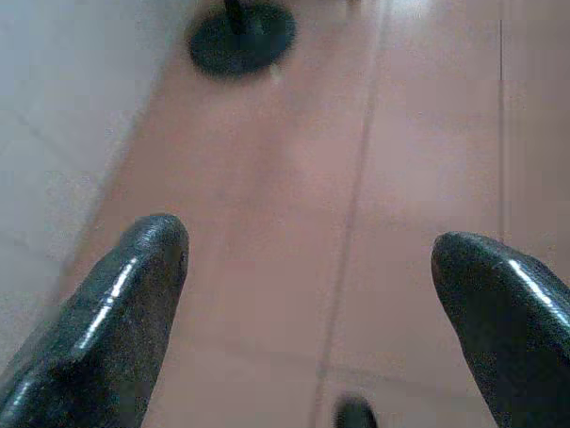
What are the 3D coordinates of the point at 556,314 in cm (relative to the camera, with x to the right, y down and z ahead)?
(4.4, 1.6, 6.2)

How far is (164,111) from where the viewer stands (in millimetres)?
1005

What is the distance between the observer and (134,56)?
91.2 centimetres

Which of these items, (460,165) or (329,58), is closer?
(460,165)

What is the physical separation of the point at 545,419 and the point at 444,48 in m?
1.02

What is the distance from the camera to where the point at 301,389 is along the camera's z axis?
2.265ft

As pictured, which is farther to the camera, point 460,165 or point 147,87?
point 147,87

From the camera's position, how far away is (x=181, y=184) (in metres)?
0.90

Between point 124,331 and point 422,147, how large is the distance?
85.9 centimetres

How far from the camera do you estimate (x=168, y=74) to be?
1.06 m

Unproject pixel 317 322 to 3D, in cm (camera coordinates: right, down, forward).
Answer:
(6.1, 20.9, 73.4)

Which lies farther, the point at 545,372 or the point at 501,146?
the point at 501,146

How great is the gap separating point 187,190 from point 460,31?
76.9cm

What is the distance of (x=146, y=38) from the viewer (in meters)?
0.95

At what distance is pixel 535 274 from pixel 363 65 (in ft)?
3.16

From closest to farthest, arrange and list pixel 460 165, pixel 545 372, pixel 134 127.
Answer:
pixel 545 372 < pixel 460 165 < pixel 134 127

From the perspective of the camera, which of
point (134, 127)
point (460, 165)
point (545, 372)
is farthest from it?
point (134, 127)

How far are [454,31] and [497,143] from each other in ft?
1.06

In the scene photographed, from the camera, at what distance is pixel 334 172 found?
85.1 cm

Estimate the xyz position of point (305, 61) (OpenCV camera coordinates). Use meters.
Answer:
(0.053, -0.390, 0.985)

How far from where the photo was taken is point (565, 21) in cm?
89.6

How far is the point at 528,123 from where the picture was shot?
828 mm

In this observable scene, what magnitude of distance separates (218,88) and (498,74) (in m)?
0.68
